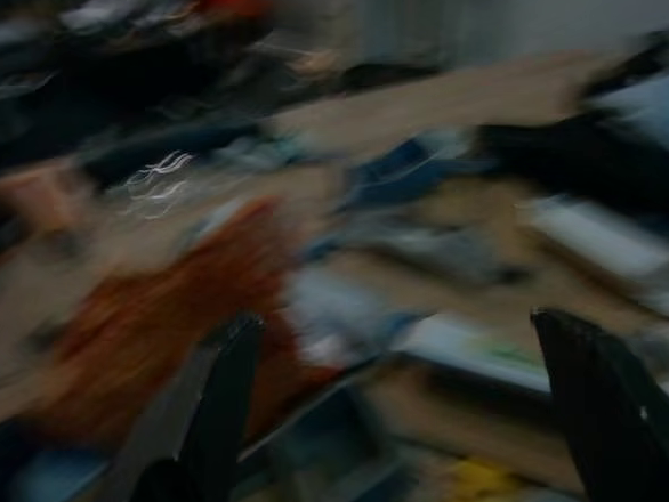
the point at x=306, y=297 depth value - 271 millimetres
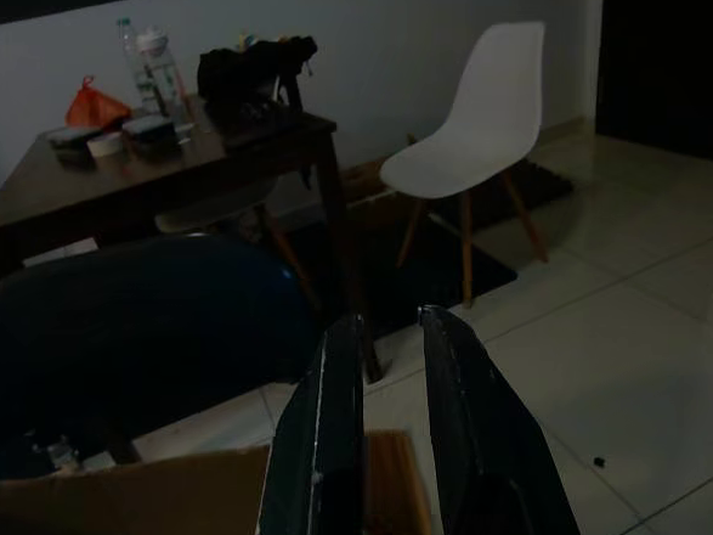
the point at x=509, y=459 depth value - 69 millimetres
